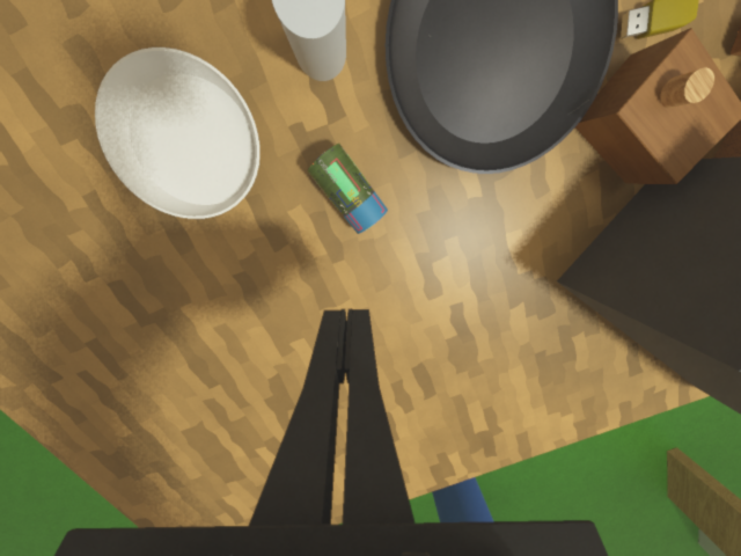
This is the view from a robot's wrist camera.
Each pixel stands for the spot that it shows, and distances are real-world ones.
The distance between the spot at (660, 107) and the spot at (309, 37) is 192 millimetres.
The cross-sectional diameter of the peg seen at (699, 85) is 15 millimetres.
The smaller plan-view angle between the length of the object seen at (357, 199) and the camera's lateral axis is 52°.
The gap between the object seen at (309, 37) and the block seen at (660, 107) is 154 millimetres.
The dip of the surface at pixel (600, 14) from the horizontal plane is 26°.
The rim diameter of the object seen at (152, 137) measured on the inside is 84 millimetres.
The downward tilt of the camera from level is 70°.
